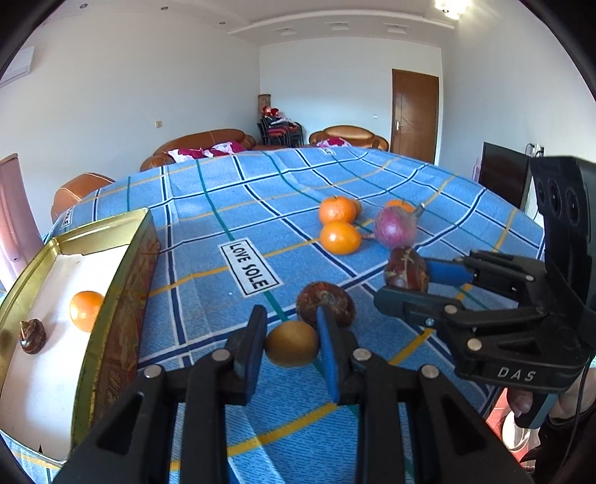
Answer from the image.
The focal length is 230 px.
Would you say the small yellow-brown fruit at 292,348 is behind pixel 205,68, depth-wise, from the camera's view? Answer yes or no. No.
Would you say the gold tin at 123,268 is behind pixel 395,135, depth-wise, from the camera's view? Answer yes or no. No.
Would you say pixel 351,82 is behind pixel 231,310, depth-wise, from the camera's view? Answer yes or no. Yes.
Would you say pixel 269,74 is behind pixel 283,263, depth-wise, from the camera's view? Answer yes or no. Yes.
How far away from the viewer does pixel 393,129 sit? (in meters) 3.40 meters.
